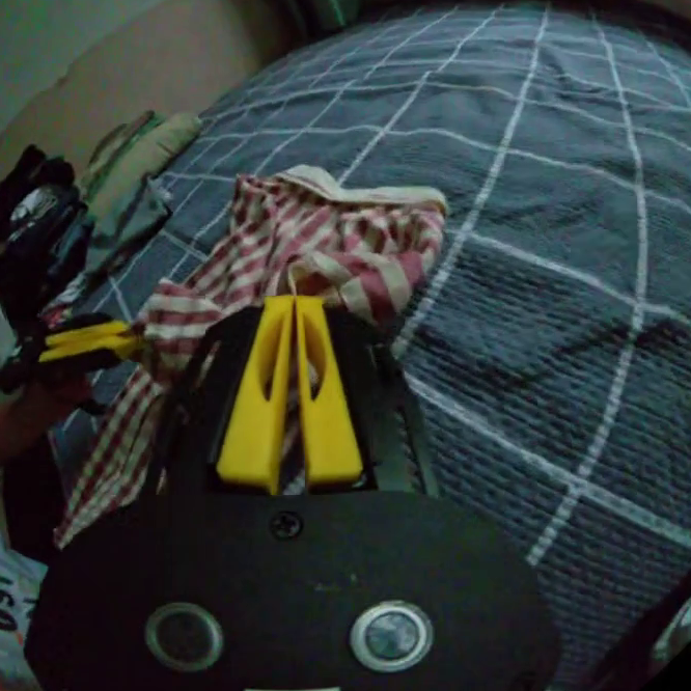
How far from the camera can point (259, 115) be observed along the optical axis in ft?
1.90

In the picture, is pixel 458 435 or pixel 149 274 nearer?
pixel 458 435

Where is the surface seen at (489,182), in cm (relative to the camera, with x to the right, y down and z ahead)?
(17.0, -17.7, 27.8)

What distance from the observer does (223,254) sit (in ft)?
1.07

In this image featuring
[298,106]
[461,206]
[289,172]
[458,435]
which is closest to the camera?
[458,435]

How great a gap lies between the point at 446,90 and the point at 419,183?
0.26 metres

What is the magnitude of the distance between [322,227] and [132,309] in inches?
14.06

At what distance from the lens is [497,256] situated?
0.806 ft

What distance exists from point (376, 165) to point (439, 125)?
12.4 centimetres

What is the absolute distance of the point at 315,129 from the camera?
434 millimetres

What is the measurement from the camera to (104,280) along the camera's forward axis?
0.50 m

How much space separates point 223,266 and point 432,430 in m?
0.29

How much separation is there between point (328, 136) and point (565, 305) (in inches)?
17.12

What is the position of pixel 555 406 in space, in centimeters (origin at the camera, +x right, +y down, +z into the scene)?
(15.9, 5.0, 19.1)

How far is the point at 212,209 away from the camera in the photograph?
0.43m

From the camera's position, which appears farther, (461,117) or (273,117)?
(273,117)

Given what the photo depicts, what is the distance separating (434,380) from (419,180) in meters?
0.24

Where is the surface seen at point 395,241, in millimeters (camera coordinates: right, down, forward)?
(48, -94, 255)

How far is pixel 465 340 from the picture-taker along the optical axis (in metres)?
0.23

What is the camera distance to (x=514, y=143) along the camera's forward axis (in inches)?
11.20

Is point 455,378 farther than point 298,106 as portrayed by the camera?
No

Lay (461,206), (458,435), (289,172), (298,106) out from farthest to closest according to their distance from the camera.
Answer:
1. (298,106)
2. (289,172)
3. (461,206)
4. (458,435)

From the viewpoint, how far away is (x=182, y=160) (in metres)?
0.65
